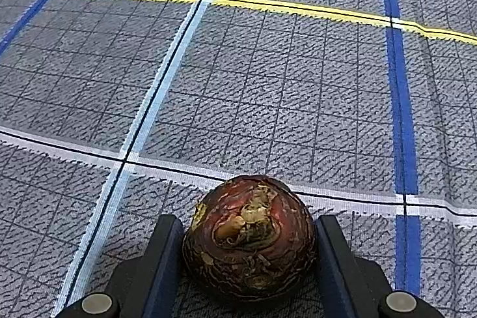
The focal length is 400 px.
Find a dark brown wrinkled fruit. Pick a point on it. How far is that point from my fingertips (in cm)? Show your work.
Where the fingertips would meet: at (243, 233), depth ≈ 12.9 cm
Dark brown wrinkled fruit: at (248, 245), depth ≈ 10.0 cm
Forward = object depth - fingertip depth = 10.0 - 12.9 = -2.9 cm
Right of the fingertips ≈ 0.1 cm
Down from the fingertips ≈ -0.5 cm
Distance = sqrt(forward^2 + right^2 + down^2) = sqrt((-2.9)^2 + 0.1^2 + (-0.5)^2) = 2.9 cm
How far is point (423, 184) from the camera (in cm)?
13.6
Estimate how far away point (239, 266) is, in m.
0.100
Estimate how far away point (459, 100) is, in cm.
16.3
